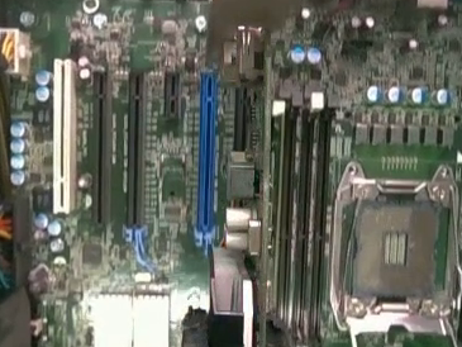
Reading the image from its right edge, does the open processor socket come later than the gpu?
=> no
From the camera's view, which side of the open processor socket should I push, left or right, to slide it toward the gpu?
=> right
Which of the open processor socket or the gpu could a straight wire from the camera reach using the shorter length?
=> the gpu
